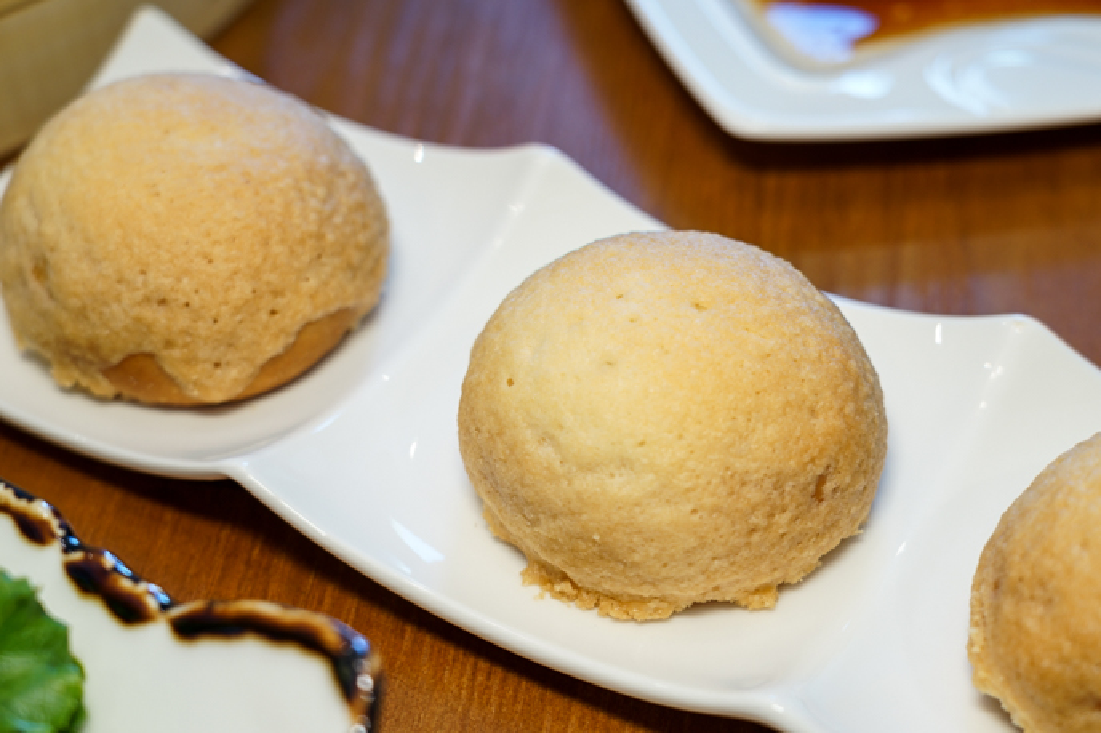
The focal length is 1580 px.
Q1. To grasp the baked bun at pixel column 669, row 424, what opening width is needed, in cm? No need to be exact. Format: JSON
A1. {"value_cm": 7}

